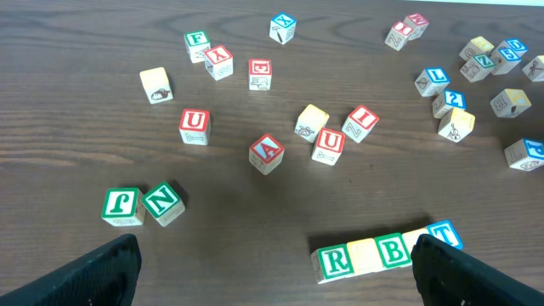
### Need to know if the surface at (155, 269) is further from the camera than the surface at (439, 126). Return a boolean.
False

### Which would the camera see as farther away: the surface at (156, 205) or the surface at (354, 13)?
The surface at (354, 13).

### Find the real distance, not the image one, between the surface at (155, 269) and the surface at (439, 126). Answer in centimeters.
40.4 cm.

